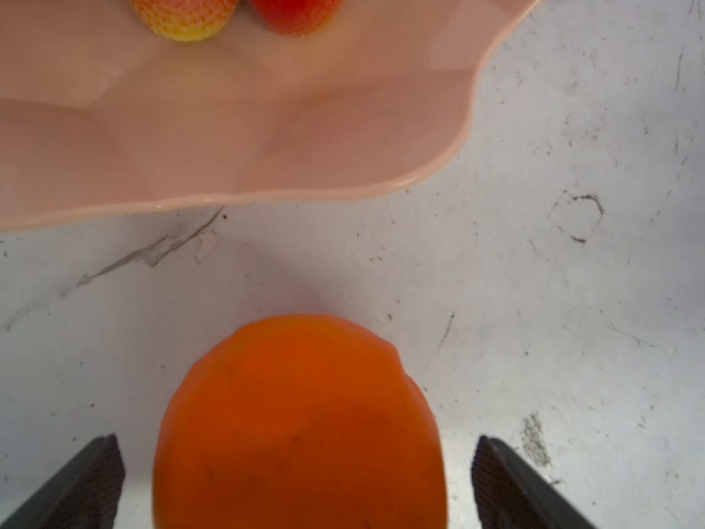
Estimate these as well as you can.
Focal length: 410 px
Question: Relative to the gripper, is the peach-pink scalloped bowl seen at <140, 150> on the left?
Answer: yes

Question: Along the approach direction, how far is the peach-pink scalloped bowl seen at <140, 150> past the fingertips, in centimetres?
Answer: Roughly 4.5cm ahead of the tips.

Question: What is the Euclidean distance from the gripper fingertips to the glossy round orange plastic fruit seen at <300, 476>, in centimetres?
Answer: The fingertips are 1.6cm from the glossy round orange plastic fruit seen at <300, 476>.

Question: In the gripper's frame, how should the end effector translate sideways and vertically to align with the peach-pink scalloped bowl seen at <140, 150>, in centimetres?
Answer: Aligning the claw with the peach-pink scalloped bowl seen at <140, 150> in gripper coordinates takes 4.2cm to the left and 5.7cm up.

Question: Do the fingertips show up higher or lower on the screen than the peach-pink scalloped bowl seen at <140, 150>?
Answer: In the image, the fingertips appear lower than the peach-pink scalloped bowl seen at <140, 150>.

